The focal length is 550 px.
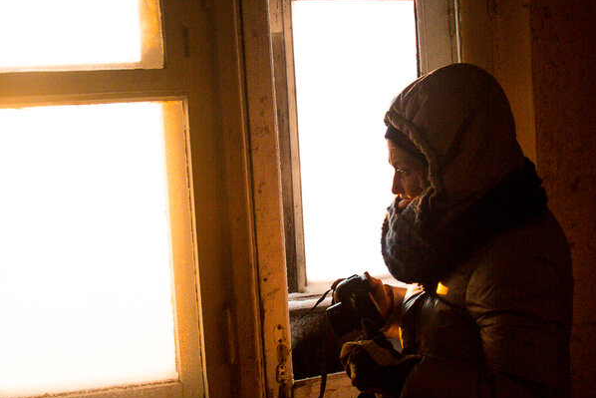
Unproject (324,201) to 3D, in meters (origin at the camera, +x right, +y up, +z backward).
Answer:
(0.09, -0.01, -2.00)

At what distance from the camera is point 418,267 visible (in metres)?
1.26

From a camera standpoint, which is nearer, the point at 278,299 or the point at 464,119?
the point at 464,119

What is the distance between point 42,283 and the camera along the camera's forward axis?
57.7 inches

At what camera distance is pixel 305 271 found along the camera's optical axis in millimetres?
2017

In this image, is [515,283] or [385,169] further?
[385,169]

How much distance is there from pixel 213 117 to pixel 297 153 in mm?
514

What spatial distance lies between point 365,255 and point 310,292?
245 mm

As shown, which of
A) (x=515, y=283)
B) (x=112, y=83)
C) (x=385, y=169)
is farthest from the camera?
(x=385, y=169)

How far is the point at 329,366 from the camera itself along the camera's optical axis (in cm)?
183

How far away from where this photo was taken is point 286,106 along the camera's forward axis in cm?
200

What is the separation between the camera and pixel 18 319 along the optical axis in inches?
57.3

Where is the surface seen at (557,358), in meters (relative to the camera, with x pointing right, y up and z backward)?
(0.53, -0.33, -1.14)

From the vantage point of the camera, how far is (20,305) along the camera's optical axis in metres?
1.46

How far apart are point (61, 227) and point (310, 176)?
88 cm

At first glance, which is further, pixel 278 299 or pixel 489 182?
pixel 278 299

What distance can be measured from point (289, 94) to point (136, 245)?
0.82 metres

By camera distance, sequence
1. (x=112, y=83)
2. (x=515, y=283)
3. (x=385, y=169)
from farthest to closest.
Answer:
(x=385, y=169)
(x=112, y=83)
(x=515, y=283)

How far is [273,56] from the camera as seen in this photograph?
2005 mm

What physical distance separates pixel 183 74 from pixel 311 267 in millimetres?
884

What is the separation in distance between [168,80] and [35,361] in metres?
0.85

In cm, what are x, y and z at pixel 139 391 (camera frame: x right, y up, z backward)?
(-45, -54, -151)

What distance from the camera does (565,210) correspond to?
5.57ft
